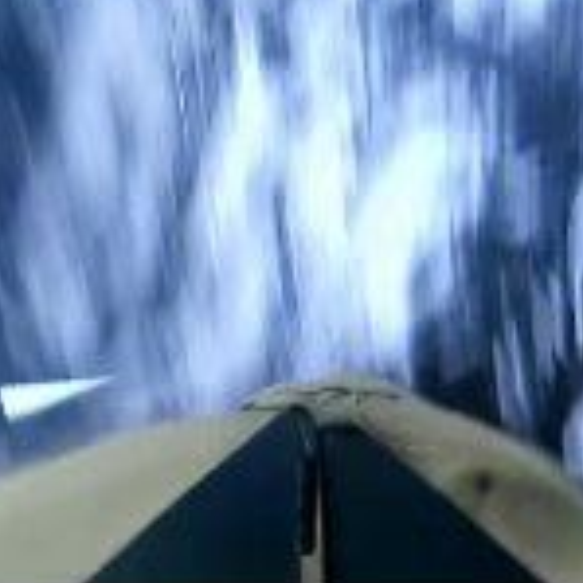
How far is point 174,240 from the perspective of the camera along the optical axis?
11.18 inches

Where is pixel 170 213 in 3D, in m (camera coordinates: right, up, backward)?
(-0.038, 0.025, -0.283)

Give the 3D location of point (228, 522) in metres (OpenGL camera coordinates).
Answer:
(-0.009, -0.034, -0.132)

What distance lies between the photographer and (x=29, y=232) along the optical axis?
30.1 cm

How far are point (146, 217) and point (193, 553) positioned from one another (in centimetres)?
17.4

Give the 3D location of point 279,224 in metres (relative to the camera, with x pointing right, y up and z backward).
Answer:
(-0.004, 0.020, -0.272)

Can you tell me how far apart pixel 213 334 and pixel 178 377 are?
20 millimetres

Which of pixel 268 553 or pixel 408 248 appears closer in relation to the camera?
pixel 268 553

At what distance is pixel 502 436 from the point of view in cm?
25.6

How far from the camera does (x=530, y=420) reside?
253mm

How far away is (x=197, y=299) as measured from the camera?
0.939 feet

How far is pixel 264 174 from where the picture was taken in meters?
0.271

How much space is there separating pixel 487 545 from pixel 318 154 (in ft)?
0.519

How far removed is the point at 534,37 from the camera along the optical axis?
9.43 inches

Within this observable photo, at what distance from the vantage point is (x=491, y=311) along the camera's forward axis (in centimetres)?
25.3

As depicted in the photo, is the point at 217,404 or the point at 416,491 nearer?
the point at 416,491

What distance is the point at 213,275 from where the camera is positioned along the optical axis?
0.930ft

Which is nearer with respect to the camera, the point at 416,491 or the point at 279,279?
the point at 416,491

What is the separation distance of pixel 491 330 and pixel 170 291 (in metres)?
0.102

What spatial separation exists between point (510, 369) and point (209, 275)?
9.7cm

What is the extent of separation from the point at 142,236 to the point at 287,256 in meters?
0.049
